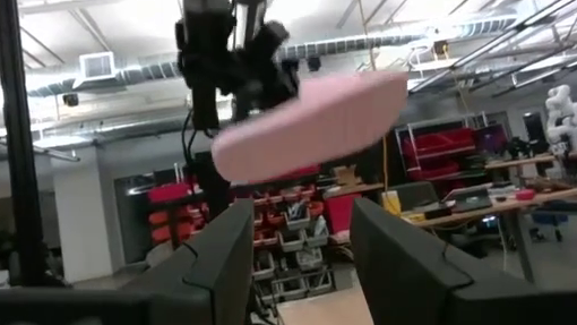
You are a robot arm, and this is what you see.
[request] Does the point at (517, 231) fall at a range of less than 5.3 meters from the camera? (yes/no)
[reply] Yes.
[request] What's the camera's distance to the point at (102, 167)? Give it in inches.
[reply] 210.4
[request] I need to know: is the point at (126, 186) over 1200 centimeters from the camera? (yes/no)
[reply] No.
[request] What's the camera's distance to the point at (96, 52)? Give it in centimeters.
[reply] 371.7
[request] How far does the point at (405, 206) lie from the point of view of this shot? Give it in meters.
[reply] 2.761
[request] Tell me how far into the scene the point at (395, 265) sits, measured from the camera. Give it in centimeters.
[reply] 7.7
